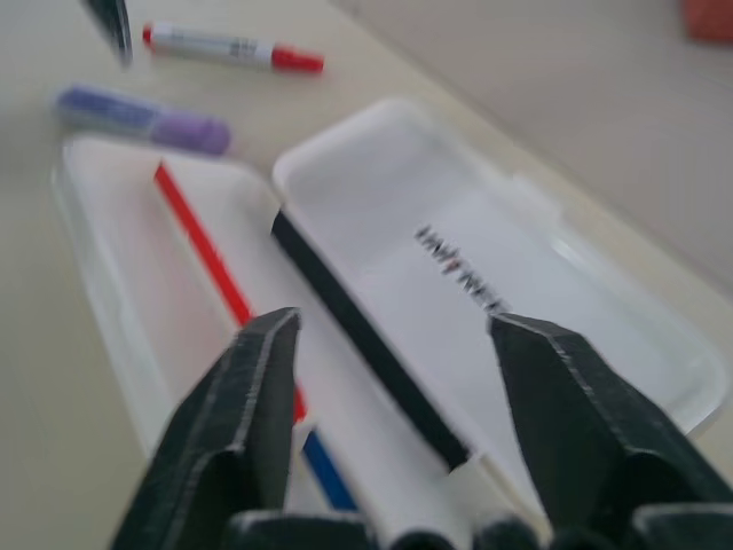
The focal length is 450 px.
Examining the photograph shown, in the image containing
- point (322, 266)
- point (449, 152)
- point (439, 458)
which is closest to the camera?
point (439, 458)

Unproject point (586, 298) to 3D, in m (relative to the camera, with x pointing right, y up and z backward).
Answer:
(0.095, -0.010, -0.193)

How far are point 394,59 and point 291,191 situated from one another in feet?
0.471

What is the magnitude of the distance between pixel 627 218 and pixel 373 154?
131 mm

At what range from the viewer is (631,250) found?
0.211 m

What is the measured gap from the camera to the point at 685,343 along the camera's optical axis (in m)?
0.181

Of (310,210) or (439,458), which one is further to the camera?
(310,210)

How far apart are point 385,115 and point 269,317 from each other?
8.19 inches

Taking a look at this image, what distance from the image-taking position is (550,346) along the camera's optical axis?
7.6cm

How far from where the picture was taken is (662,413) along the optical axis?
0.063 meters

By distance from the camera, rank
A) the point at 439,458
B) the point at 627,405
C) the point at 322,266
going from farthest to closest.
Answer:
the point at 322,266
the point at 439,458
the point at 627,405

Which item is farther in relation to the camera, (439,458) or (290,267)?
(290,267)

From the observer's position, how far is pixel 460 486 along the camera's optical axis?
0.147 metres

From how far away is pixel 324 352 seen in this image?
176 mm

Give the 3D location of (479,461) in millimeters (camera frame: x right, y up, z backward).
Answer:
(39, -62, -152)

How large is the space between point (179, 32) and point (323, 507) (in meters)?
0.338

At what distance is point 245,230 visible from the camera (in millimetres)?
209

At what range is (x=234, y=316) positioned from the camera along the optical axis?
0.595 ft

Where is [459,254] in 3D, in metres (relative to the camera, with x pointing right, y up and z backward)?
(0.044, 0.009, -0.206)

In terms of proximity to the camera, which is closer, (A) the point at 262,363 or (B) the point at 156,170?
(A) the point at 262,363

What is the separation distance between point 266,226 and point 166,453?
159 mm

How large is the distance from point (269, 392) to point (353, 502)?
3.68 inches

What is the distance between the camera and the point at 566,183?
0.776 ft
